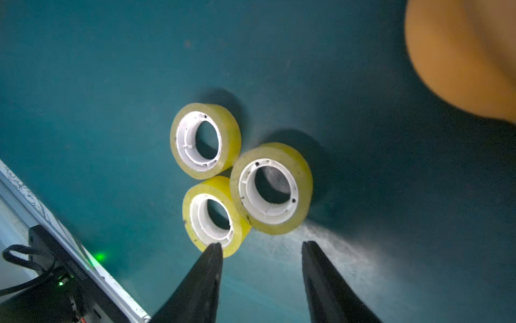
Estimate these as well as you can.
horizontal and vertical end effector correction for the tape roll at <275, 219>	right: 1.0cm, then up: 1.1cm
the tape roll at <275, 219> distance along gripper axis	1.6cm
